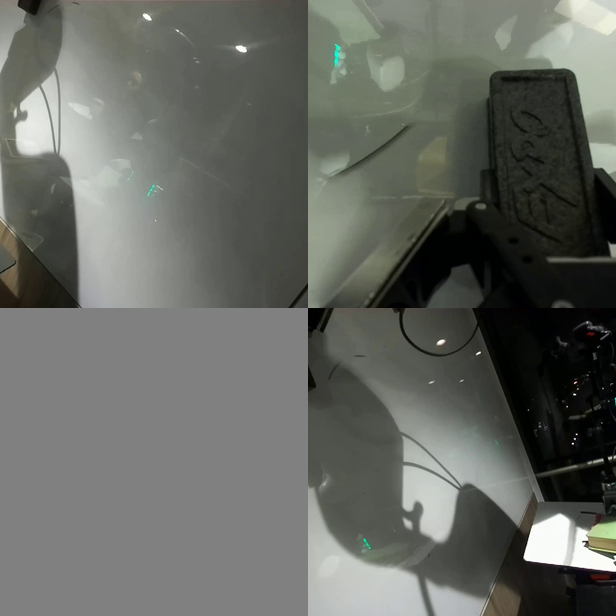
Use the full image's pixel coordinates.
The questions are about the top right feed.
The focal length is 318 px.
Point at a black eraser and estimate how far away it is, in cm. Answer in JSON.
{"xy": [537, 129], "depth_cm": 15.5}
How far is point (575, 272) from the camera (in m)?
0.090
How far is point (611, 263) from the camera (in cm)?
9.4
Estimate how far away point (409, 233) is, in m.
0.104
